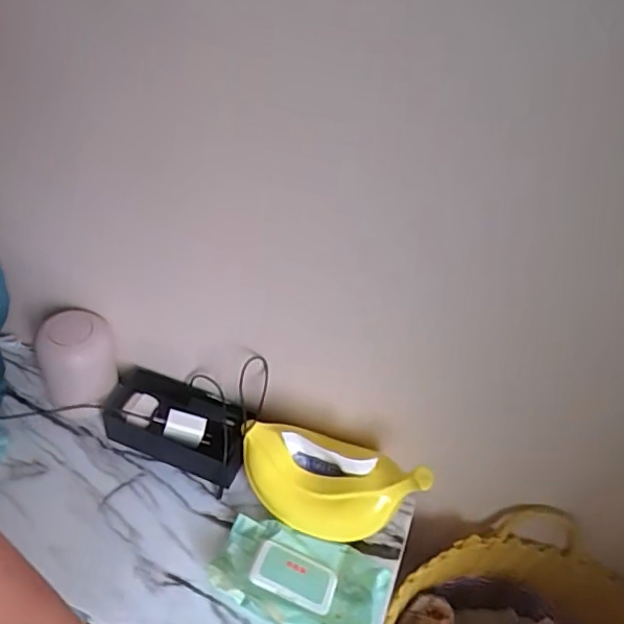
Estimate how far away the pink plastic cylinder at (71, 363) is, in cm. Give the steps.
Edge pixels: (77, 308), (77, 419)
True size ≈ 15.0 cm
Size in pixels = 419 - 308 = 111 px
Focal length ≈ 610 px
Depth = focal length · true size / size in pixels = 610 · 15.0 / 111 = 82.4 cm
